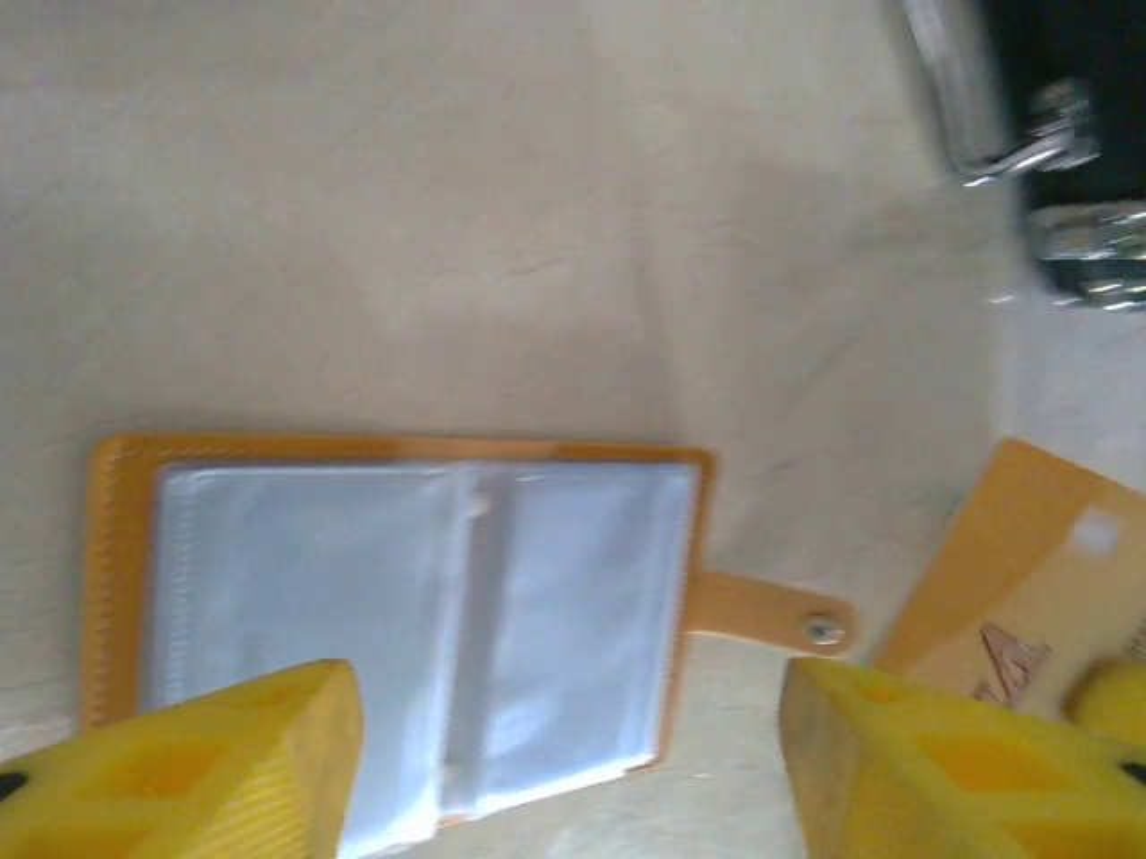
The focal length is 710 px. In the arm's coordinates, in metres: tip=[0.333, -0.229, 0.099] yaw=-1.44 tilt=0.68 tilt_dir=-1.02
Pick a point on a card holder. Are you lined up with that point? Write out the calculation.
Card holder: at (511, 591)
Where the gripper would land if lowered straight down: (358, 540)
Offset right in the image ≈ 0.039 m
Offset up in the image ≈ -0.021 m
Image right, in the arm's axes = (cos(yaw), sin(yaw)) = (cos(-1.44), sin(-1.44)) = (0.130, -0.991)
Image up, in the arm's axes = (-sin(yaw), cos(yaw)) = (0.991, 0.130)
Move = offset right · image right + offset up · image up = 0.039 · (0.130, -0.991) + (-0.021) · (0.991, 0.130) = (-0.016, -0.041) m
Target = tip + move = (0.333, -0.229) + (-0.016, -0.041) = (0.317, -0.270) m
Length of the move = √((-0.016)² + (-0.041)²) = 0.044 m
Lined up (within 0.02 m)? 0.044 ≥ 0.02, so no
